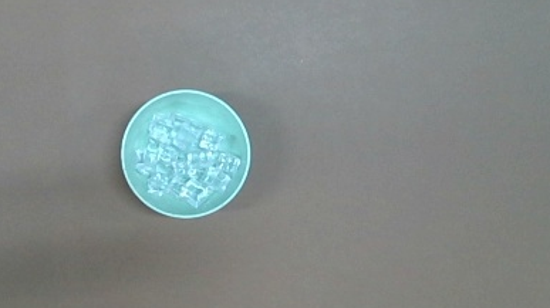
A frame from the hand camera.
**Question:** teleop here, will the bowl fit between the pads at 31 cm open? (Y/N)
**Answer:** Y.

**Question:** What's the depth of the bowl in this frame?
**Answer:** 58.6 cm.

